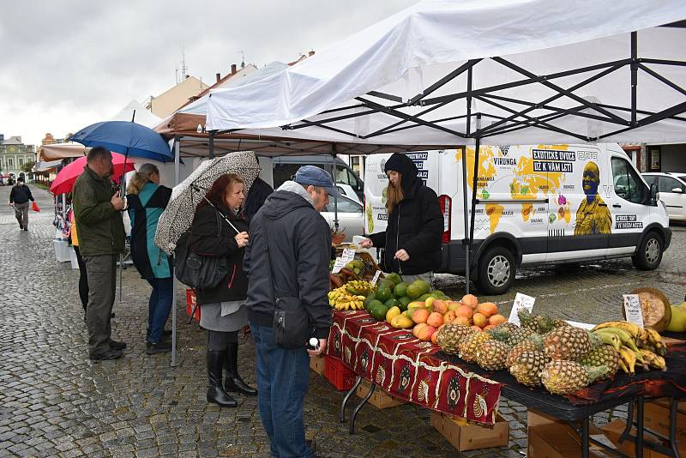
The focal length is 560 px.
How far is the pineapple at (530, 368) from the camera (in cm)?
250.6
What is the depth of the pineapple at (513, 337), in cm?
286.5
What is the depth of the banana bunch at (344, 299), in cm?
430.5
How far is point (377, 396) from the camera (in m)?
4.195
